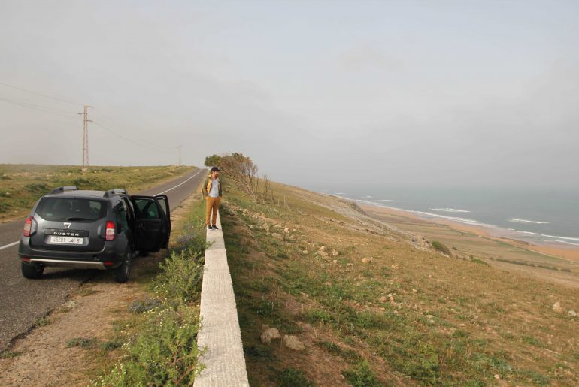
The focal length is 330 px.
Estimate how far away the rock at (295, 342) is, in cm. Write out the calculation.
Edges: (282, 340), (304, 345)
True size ≈ 31.5 cm
Size in the image = sqrt((304 - 282)^2 + (345 - 340)^2) = 23 px
Distance = focal length * true size / size in the image = 330 * 31.5 / 23 = 452.0 cm
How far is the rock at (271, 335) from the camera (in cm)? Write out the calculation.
Edges: (260, 336), (280, 336)
True size ≈ 29.0 cm
Size in the image = 280 - 260 = 20 px
Distance = focal length * true size / size in the image = 330 * 29.0 / 20 = 478.5 cm
